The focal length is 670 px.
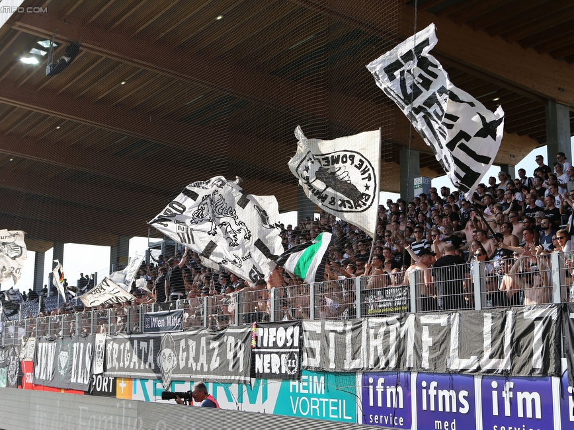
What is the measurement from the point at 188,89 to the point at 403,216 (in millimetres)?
7522

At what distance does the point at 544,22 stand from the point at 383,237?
689cm

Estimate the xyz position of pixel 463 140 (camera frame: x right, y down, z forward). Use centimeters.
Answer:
(234, -99, 890)

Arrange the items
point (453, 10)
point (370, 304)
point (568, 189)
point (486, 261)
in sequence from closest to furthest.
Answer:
point (486, 261) < point (370, 304) < point (568, 189) < point (453, 10)

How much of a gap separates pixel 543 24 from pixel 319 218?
23.9 feet

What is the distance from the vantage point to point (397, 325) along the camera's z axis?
31.0 feet

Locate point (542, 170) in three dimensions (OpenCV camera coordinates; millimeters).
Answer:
(5020, -883, 13186)

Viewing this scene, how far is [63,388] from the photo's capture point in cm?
1830

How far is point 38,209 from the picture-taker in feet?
94.2

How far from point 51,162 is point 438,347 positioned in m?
19.6

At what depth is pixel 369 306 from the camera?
10.2 metres

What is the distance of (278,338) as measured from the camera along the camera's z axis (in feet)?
37.9

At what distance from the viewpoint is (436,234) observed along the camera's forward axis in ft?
36.6

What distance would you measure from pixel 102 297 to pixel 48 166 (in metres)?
10.1

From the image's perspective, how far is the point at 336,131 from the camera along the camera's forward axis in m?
14.9

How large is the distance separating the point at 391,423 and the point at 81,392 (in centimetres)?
1115

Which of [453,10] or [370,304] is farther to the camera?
[453,10]

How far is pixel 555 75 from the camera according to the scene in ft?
59.7

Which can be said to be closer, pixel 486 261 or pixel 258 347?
pixel 486 261

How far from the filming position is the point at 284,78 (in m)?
17.0

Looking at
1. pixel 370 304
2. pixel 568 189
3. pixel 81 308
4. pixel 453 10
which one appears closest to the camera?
pixel 370 304

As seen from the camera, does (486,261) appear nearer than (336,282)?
Yes

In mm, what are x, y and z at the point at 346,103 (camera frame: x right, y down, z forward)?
(1376, -2571, 15385)
